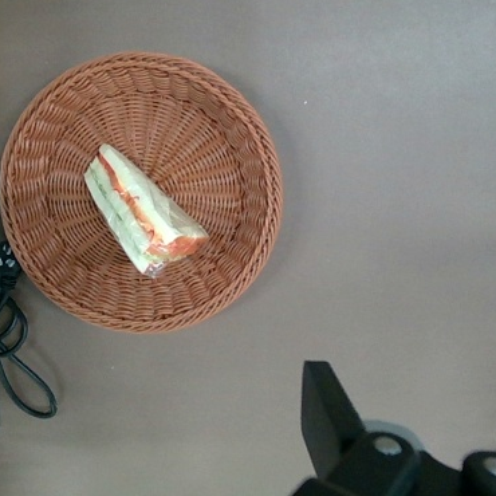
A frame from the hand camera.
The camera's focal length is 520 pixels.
<question>Which side of the round reddish-brown basket @ [56, 263] do I nudge, right or left, so it ends up closer to the middle of the image?</question>
<answer>left</answer>
<question>Would a gripper starting at the left edge of the image have less or more risk of hitting the sandwich @ [144, 212] than one at the right edge?</question>
<answer>more</answer>
